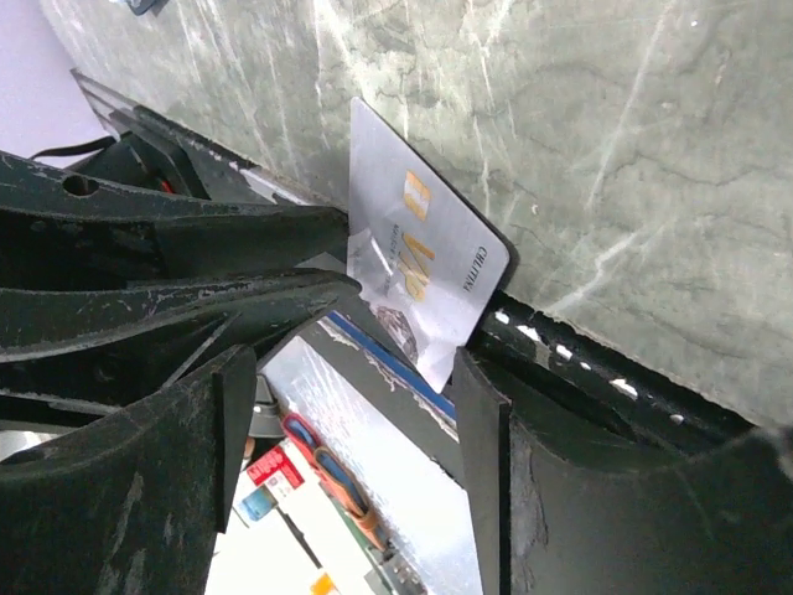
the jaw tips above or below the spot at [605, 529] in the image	above
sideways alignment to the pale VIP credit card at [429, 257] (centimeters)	right: 2
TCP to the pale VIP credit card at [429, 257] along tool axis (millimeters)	13
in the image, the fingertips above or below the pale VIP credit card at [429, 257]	below
